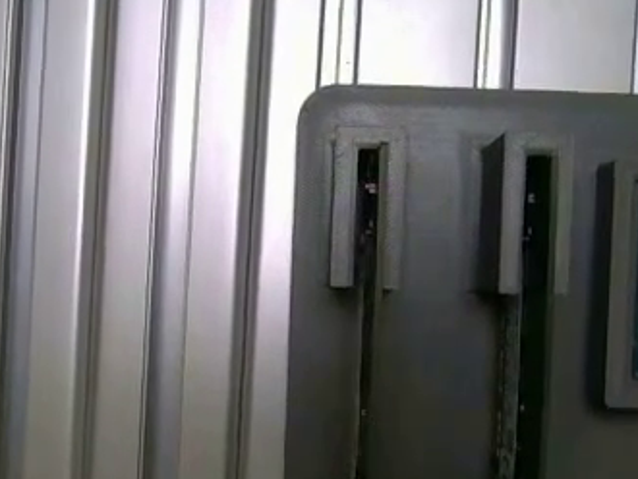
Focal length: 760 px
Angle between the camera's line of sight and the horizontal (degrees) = 86
